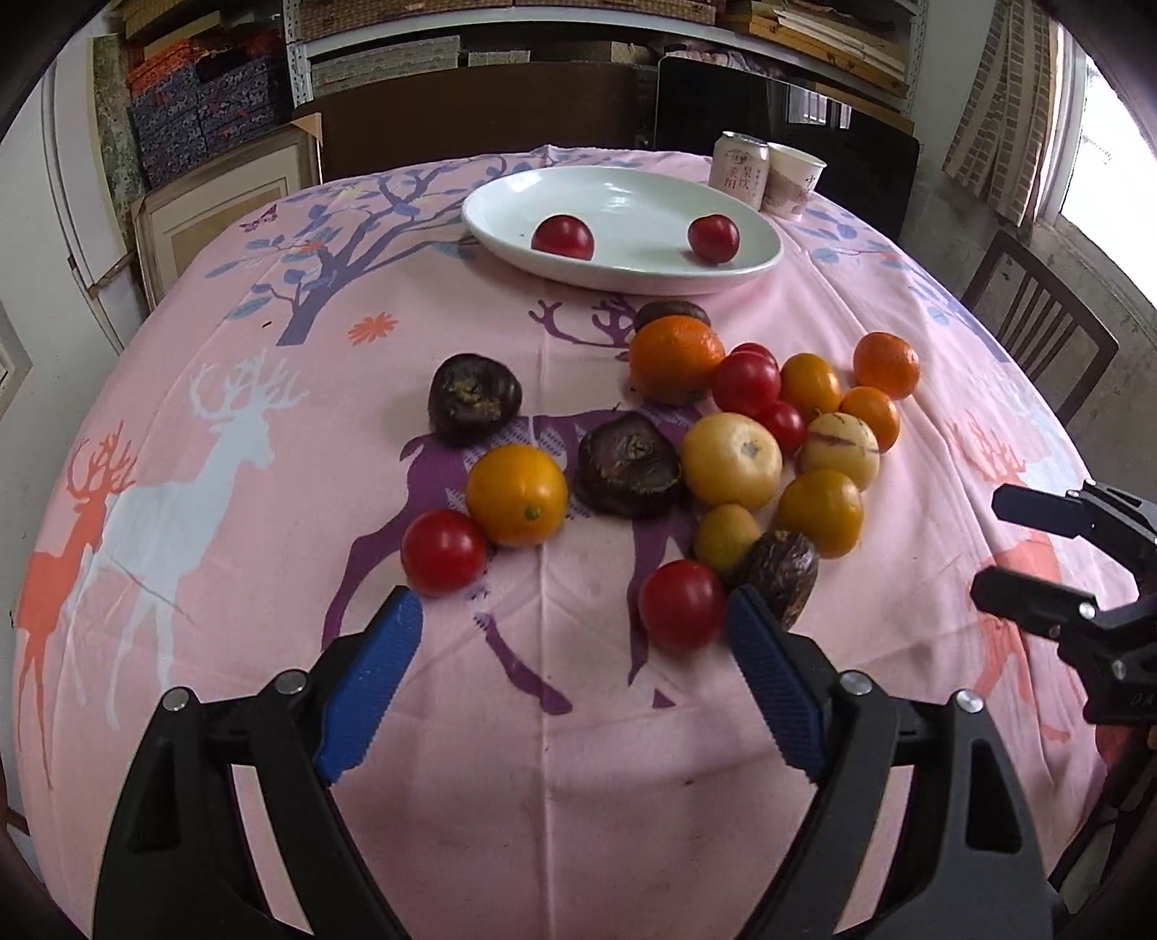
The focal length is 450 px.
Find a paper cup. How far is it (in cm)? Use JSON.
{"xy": [793, 174], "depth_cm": 36.0}
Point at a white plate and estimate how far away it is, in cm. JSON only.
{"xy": [636, 213], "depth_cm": 35.7}
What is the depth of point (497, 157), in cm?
45.8
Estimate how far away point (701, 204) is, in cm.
35.7
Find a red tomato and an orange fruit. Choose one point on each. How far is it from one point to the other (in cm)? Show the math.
Red tomato: at (443, 543), depth ≈ 14.1 cm
Orange fruit: at (672, 357), depth ≈ 18.5 cm
Difference across the image ≈ 11.3 cm
Depth difference = 18.5 - 14.1 = 4.4 cm
Distance = sqrt(difference across the image^2 + depth difference^2) = sqrt(11.3^2 + 4.4^2) = 12.1 cm
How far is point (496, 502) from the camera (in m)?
0.146
